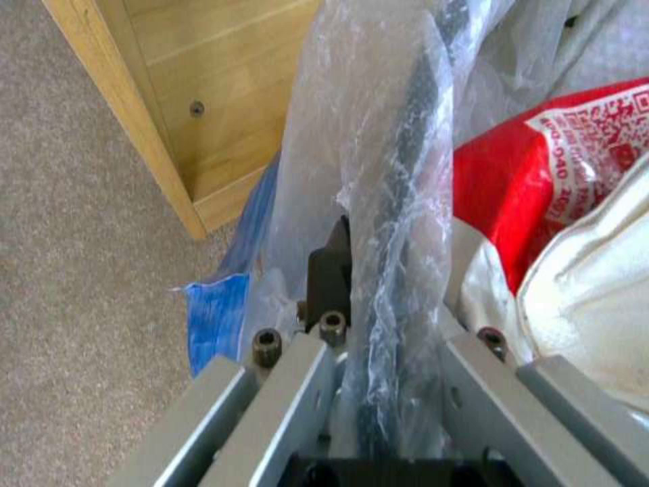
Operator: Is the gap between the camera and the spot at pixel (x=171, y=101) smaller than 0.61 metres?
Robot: Yep.
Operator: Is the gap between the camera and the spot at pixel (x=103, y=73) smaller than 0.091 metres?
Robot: Nope.
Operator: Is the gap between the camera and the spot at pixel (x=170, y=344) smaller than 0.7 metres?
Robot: Yep.
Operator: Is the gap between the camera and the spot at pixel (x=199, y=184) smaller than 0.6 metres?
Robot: Yep.
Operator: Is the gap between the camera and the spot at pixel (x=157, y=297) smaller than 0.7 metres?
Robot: Yep.
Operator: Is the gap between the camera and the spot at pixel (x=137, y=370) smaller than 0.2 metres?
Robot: Nope.
